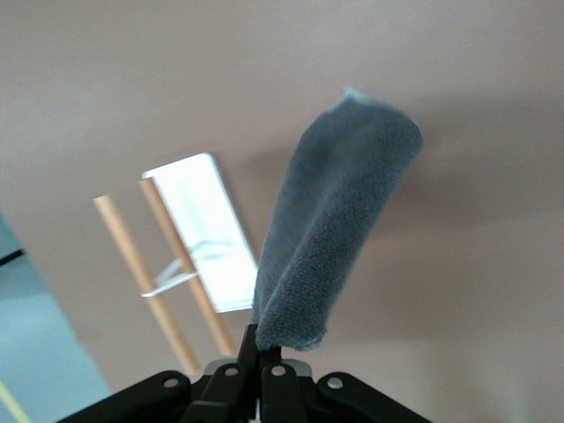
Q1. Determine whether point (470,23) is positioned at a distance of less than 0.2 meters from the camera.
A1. no

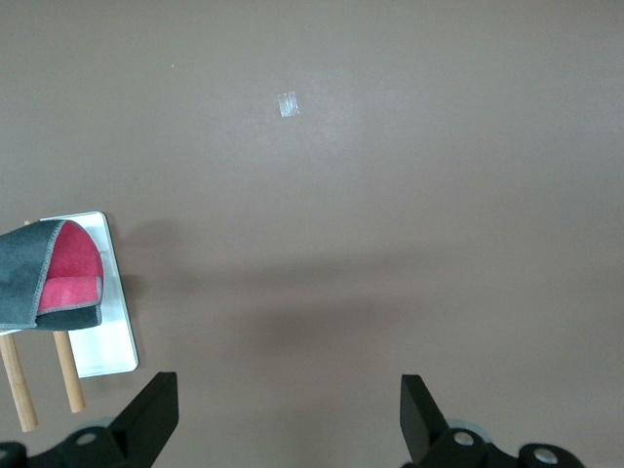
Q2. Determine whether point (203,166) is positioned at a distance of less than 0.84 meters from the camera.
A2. yes

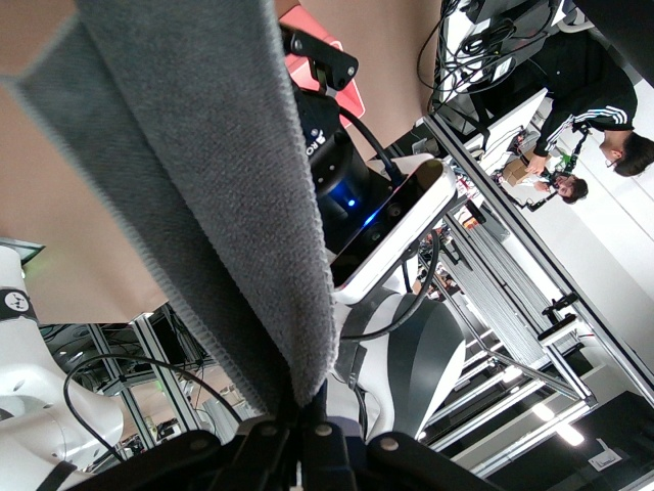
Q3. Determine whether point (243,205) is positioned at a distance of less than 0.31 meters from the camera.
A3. yes

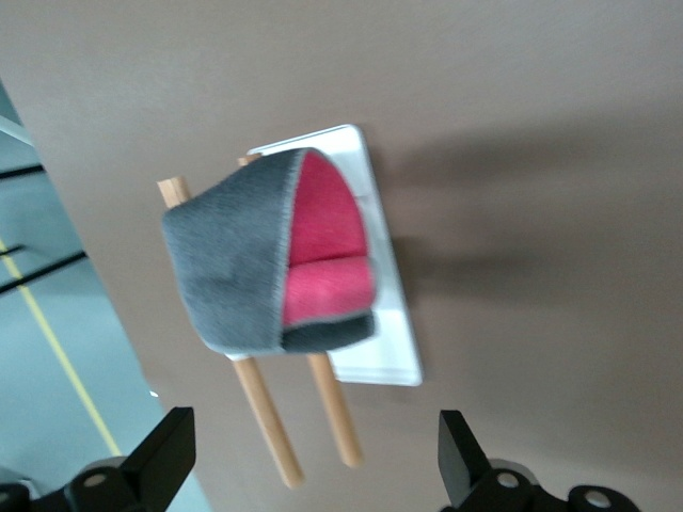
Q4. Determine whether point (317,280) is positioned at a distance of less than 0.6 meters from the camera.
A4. yes

